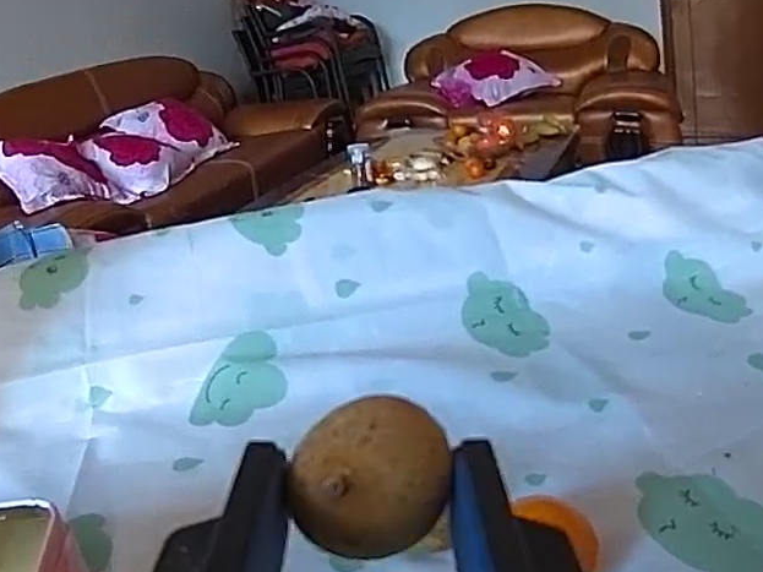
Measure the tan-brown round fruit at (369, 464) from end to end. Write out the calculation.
Physical size ≈ 2.5 cm
Edge pixels: (369, 397), (369, 557)
Size in pixels = 557 - 397 = 160 px
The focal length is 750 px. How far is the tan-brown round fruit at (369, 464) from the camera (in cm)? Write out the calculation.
Depth = focal length × physical size / size in pixels = 750 × 2.5 / 160 = 11.7 cm
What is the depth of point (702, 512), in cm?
23.7
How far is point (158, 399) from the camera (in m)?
0.367
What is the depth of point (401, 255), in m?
0.423
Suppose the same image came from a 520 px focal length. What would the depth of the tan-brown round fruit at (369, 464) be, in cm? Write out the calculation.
Depth = focal length × physical size / size in pixels = 520 × 2.5 / 160 = 8.1 cm
